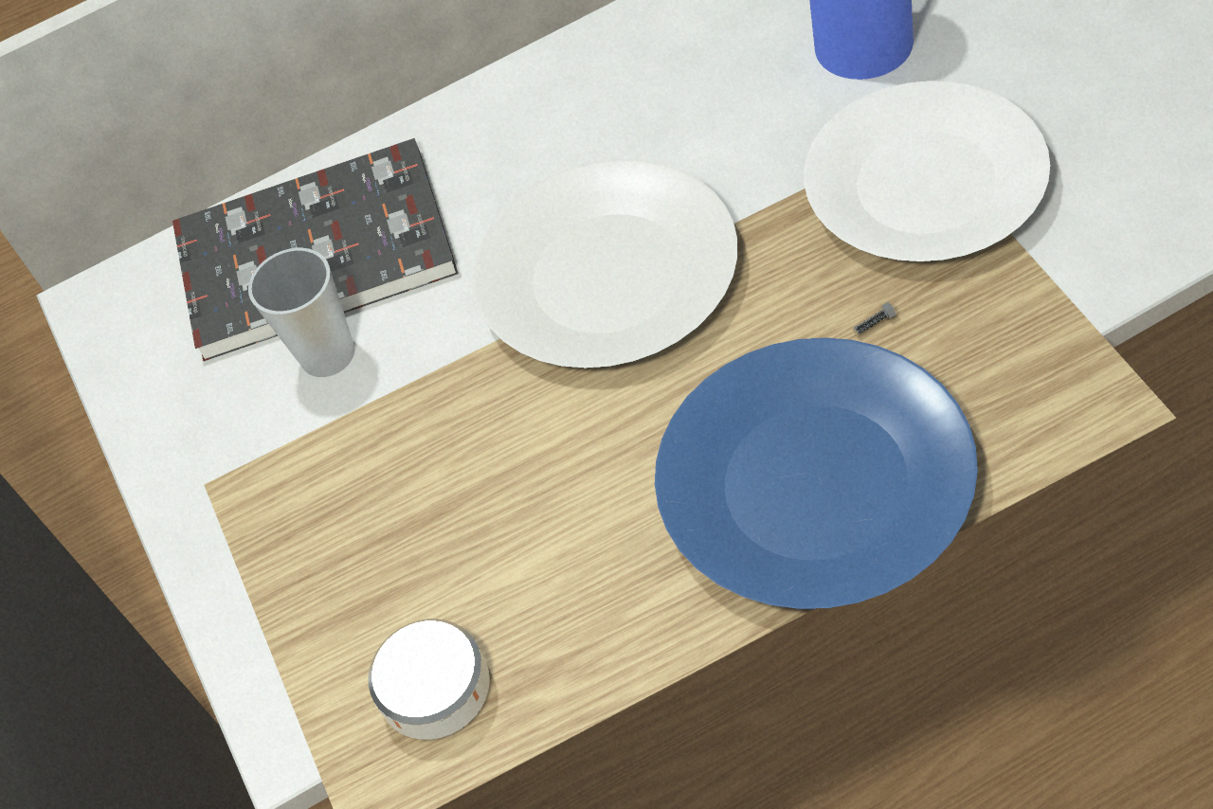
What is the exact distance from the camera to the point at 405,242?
1.492m

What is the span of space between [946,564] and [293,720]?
1.122m

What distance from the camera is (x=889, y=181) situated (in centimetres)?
145.2

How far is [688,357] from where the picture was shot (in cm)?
138.7

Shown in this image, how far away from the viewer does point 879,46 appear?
4.935ft

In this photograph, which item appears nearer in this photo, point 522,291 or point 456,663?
point 456,663

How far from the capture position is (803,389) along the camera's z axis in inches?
52.66

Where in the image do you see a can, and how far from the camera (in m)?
[428, 679], 1.218 m

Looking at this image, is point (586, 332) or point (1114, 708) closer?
point (586, 332)

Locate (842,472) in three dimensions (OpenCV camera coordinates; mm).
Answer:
(182, 52, 1292)

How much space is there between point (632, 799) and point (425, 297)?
835mm

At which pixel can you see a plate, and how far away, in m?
[605,263], 1.456 m

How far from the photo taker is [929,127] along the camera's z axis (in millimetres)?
1478

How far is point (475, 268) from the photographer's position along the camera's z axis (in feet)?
4.774

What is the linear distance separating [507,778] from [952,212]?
39.87 inches

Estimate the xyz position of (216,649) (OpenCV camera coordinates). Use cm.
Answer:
(-30.3, 19.0, 130.7)

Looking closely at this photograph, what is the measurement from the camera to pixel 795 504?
1283 mm

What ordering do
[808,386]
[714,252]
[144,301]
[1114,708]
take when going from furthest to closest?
1. [1114,708]
2. [144,301]
3. [714,252]
4. [808,386]

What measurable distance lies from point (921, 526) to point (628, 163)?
17.64 inches
